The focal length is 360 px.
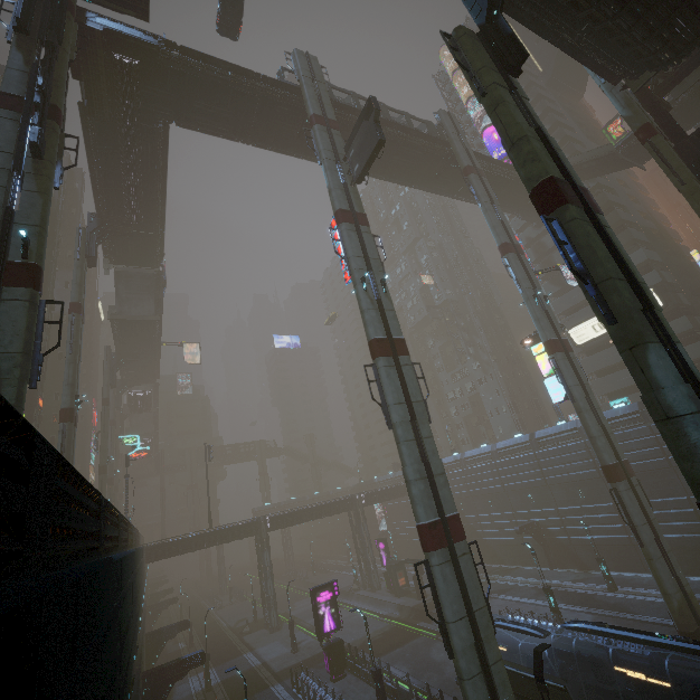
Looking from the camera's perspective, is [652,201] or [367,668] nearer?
[367,668]

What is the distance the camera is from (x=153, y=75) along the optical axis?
24.6m

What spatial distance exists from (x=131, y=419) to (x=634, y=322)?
260 ft

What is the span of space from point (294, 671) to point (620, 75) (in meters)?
44.3

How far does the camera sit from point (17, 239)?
13.2 metres

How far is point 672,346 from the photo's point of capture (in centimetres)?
894

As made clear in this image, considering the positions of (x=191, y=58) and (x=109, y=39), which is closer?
(x=109, y=39)

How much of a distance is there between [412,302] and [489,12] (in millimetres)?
65269

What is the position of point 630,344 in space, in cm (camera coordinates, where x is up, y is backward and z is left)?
(13, -887, -690)

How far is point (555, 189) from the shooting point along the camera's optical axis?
10.4m

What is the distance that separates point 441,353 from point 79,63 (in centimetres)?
6630

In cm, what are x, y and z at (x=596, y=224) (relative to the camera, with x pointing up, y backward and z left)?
(363, -1033, -709)

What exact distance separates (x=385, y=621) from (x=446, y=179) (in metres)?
48.5

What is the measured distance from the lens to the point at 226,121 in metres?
28.5

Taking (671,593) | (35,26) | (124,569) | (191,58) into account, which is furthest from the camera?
(191,58)

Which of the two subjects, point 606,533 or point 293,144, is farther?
point 606,533

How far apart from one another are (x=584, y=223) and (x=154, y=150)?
32441mm

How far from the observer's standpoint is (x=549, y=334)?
1048 inches

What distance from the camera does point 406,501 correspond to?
62.0 meters

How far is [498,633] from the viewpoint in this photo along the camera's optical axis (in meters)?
20.1

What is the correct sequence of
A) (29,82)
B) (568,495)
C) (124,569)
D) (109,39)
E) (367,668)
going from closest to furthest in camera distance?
1. (124,569)
2. (29,82)
3. (109,39)
4. (367,668)
5. (568,495)

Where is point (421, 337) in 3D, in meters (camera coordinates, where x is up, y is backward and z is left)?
(2.94, -79.88, -15.85)

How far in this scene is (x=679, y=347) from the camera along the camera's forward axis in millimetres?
9366
